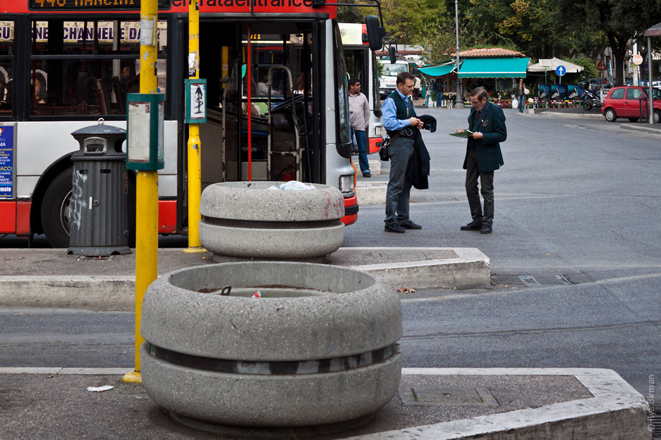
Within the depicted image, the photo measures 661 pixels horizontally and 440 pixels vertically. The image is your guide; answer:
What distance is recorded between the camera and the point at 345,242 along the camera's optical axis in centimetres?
1105

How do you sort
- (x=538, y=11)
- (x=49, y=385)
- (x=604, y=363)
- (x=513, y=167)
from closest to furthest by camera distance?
(x=49, y=385), (x=604, y=363), (x=513, y=167), (x=538, y=11)

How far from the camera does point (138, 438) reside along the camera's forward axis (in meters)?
3.93

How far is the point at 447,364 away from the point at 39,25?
6.36 meters

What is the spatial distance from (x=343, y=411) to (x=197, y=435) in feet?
2.15

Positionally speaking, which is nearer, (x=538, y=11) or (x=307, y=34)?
(x=307, y=34)

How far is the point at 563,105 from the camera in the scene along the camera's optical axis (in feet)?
207

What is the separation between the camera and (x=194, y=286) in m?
4.65

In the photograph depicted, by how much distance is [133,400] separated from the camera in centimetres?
450

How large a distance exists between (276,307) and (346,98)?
6917 millimetres

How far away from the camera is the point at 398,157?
11.2 meters

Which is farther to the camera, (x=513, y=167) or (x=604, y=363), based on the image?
(x=513, y=167)

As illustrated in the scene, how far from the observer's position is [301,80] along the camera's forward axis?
10656mm

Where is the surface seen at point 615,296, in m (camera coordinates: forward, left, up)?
(8.17, -2.56, -0.68)

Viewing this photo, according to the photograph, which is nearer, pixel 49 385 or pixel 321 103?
pixel 49 385

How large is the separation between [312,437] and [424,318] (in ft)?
11.3

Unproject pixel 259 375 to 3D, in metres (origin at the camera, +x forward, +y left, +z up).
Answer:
(3.74, 0.29, -0.64)

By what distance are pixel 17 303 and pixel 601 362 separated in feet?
15.3

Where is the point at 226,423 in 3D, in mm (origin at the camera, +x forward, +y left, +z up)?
(3840, 439, -859)

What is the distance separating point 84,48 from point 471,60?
65.3 metres

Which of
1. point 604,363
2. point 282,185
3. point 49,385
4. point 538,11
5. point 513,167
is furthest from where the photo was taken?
point 538,11

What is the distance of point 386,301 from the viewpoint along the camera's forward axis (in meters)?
4.02

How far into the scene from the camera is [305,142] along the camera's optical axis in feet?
34.4
